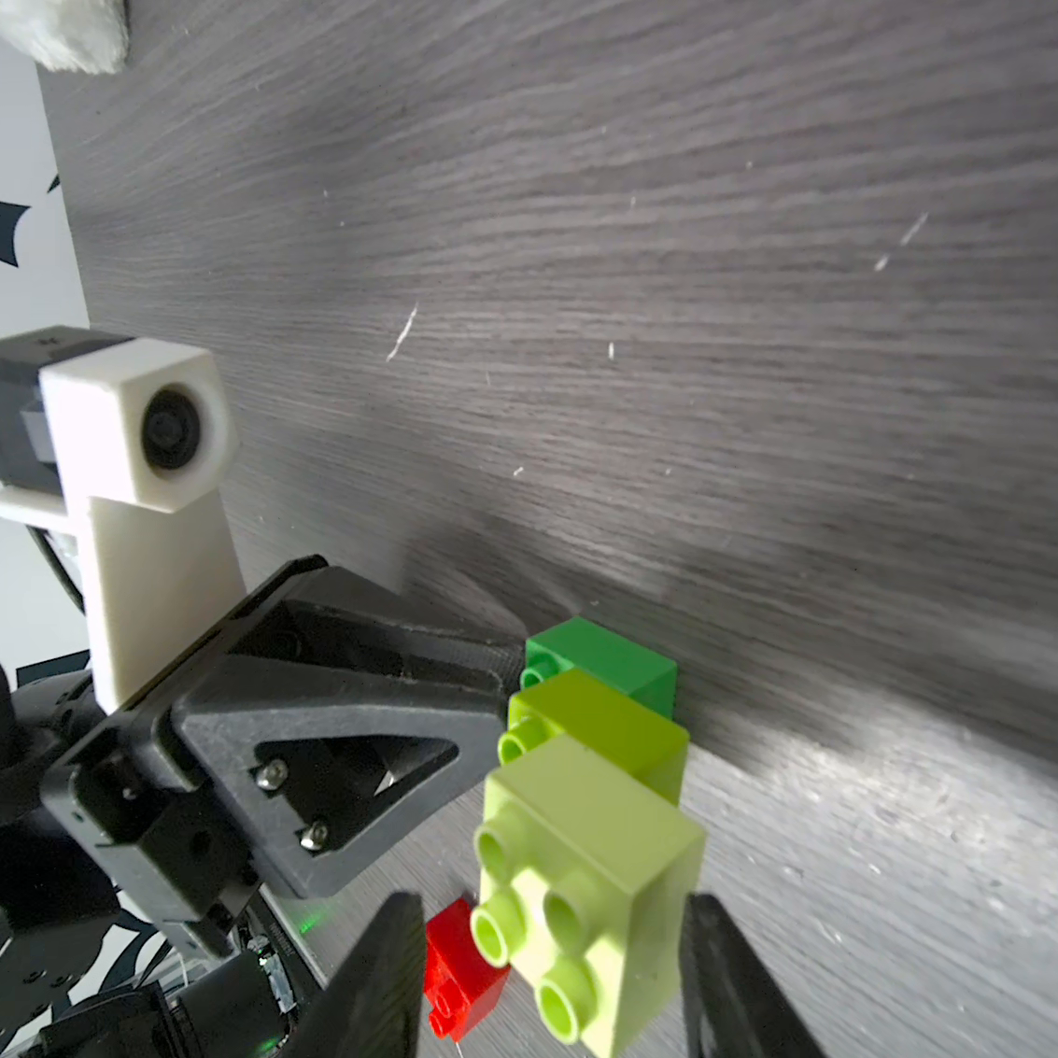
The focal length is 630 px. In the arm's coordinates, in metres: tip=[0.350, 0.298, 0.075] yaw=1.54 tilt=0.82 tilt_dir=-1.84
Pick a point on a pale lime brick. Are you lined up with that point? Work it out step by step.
Pale lime brick: pixel (594, 833)
Where the gripper would land if lowered straight down: (582, 918)
Gap right in the picture ≈ -0.003 m
Gap up in the picture ≈ 0.010 m
Picture right, in the arm's axes = (cos(yaw), sin(yaw)) = (cos(1.54), sin(1.54)) = (0.031, 1.000)
Picture up, in the arm's axes = (-sin(yaw), cos(yaw)) = (-1.000, 0.031)
Move = gap right * picture right + gap up * picture up = -0.003 * (0.031, 1.000) + 0.010 * (-1.000, 0.031) = (-0.010, -0.003) m
Target = tip + move = (0.350, 0.298) + (-0.010, -0.003) = (0.340, 0.295) m
Length of the move = sqrt((-0.010)^2 + (-0.003)^2) = 0.010 m
Lined up (within 0.02 m)? 0.010 < 0.02, so yes
